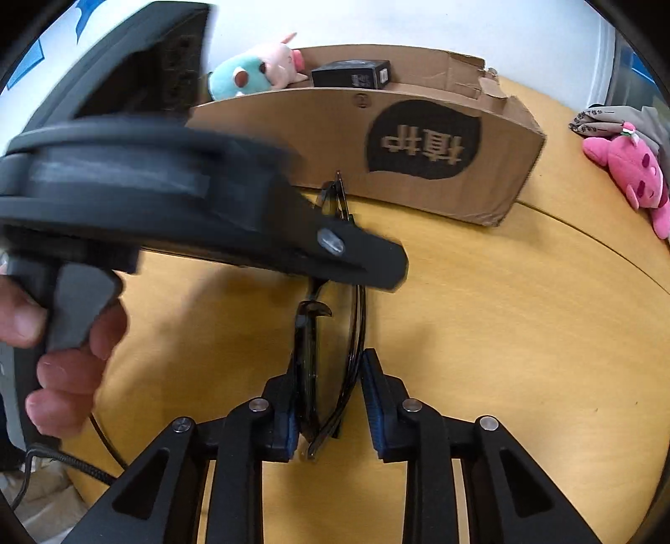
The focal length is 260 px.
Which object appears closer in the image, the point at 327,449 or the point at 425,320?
the point at 327,449

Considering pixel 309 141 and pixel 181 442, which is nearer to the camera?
pixel 181 442

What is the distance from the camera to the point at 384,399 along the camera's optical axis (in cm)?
8.4

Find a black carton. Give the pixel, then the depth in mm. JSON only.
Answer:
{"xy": [352, 73], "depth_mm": 276}

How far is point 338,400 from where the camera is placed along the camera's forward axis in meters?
0.121

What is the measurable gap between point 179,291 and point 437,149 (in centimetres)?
19.8

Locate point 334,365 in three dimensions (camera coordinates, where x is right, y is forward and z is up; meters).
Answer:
(0.002, 0.135, -0.043)

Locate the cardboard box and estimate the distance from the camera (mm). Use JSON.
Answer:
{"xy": [418, 166], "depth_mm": 143}

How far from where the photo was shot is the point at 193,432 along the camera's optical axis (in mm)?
63

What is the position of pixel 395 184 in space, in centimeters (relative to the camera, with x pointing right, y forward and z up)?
(4.5, 16.3, 7.1)

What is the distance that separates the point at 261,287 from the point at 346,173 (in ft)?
0.326

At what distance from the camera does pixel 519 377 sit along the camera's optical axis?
11.2cm

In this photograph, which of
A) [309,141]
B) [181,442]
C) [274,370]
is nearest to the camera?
[181,442]

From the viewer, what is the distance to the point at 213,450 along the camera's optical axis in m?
0.063

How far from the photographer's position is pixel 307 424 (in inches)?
3.79

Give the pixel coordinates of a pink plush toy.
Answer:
(627, 166)

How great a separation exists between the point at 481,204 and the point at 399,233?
6.3 cm

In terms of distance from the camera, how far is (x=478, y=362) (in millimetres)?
121

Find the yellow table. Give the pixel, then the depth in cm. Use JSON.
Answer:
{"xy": [524, 334], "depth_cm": 12.3}

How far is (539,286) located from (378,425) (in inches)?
5.99

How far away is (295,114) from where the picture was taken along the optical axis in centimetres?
14.1
